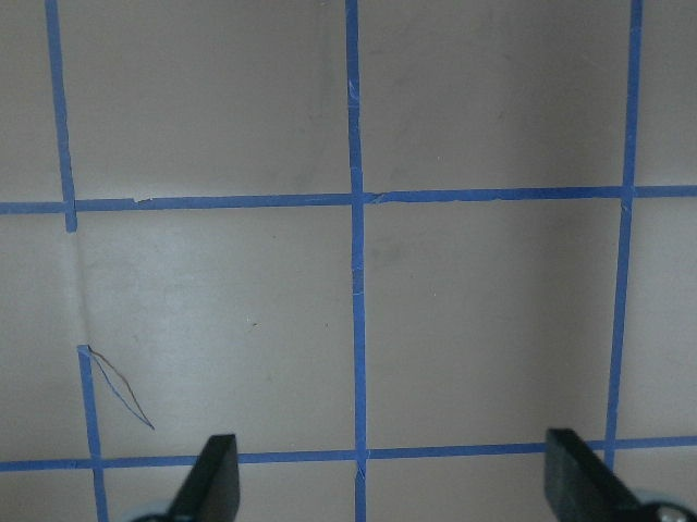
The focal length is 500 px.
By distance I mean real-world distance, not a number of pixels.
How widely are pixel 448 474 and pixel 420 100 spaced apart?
1.153 ft

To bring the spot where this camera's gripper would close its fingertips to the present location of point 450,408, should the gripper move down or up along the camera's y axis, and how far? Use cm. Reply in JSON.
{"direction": "down", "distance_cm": 8.3}

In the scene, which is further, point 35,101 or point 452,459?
point 452,459

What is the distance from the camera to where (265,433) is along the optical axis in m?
0.473

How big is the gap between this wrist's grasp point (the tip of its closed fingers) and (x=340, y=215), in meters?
0.300

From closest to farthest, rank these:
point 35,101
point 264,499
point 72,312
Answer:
point 35,101 < point 72,312 < point 264,499

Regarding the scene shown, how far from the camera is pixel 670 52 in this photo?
1.409 feet

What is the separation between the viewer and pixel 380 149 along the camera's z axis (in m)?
0.434

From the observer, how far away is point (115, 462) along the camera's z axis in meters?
0.472

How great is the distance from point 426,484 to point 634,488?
20.8cm

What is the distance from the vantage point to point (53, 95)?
0.415m

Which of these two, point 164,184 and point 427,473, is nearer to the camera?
point 164,184

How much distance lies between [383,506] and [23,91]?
1.613ft

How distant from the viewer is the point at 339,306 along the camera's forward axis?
456mm

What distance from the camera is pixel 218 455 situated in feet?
0.428

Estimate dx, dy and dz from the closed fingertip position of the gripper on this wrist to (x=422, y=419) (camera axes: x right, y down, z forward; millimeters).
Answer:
(53, 94, 317)

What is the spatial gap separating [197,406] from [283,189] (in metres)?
0.216

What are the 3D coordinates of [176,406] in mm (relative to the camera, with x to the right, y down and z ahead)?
(-165, 138, 465)

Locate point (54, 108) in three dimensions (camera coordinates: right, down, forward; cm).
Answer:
(-25.0, -12.4, 41.7)

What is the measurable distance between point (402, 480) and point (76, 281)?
352 mm

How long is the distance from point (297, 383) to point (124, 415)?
16.3 centimetres

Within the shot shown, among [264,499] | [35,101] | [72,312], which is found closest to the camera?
[35,101]

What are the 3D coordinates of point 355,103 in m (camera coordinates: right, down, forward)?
(0.000, -0.131, 0.427)

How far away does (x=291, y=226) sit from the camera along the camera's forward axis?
1.450 ft

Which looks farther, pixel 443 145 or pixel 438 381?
pixel 438 381

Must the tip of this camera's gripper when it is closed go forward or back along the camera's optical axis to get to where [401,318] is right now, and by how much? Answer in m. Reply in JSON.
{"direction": "forward", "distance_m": 0.300}

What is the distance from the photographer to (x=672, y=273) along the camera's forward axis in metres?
0.462
